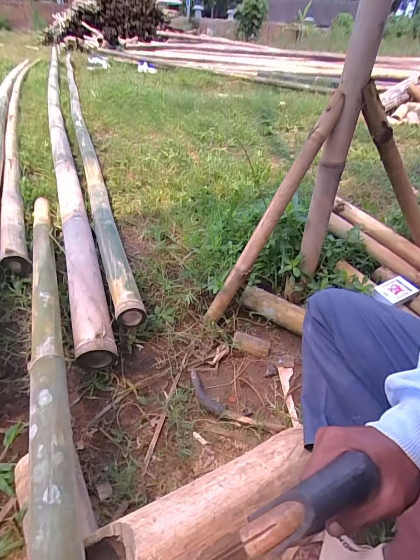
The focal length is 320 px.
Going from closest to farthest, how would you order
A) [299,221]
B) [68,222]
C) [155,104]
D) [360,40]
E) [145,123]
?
[360,40] < [299,221] < [68,222] < [145,123] < [155,104]

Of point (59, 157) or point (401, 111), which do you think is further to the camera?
point (401, 111)

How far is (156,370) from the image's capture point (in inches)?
28.43

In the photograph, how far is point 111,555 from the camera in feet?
1.271

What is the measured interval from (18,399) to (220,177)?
0.978 m

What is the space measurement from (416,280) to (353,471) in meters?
0.815

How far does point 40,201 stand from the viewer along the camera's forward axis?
1.116 meters

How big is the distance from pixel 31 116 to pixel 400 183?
2.119m

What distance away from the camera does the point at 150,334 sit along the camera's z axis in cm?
77.7

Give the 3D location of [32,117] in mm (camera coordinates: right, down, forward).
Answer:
(-1092, -997, 1949)

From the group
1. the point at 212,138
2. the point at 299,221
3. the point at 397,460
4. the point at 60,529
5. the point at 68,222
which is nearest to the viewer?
the point at 397,460

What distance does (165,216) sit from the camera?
1064mm

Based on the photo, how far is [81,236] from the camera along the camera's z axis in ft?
2.892

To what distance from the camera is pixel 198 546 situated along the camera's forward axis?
14.35 inches

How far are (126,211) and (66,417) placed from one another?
0.763 m

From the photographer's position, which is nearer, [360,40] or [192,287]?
[360,40]

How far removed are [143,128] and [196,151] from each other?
1.484 ft

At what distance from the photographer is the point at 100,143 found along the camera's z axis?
5.224 feet

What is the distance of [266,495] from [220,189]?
99.9 centimetres

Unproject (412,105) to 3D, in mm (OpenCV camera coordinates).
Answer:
(1352, -1166, 2125)

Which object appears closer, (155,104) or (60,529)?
(60,529)

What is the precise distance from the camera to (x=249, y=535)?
0.836 ft

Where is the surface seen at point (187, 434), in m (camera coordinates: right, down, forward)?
(-0.043, 0.298, 0.614)
